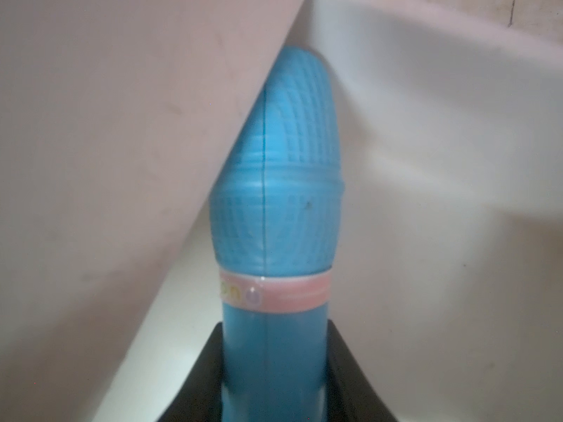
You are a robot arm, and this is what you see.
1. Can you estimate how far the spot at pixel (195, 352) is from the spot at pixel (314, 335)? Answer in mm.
~98 mm.
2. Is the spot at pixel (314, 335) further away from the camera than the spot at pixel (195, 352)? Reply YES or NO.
NO.
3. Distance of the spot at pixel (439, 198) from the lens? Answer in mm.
~116 mm.
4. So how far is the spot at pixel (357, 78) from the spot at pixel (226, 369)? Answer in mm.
~90 mm.
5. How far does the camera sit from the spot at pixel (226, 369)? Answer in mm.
~71 mm.
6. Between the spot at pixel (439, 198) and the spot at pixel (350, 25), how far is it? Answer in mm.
~89 mm.
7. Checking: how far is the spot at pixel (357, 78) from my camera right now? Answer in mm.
~72 mm.
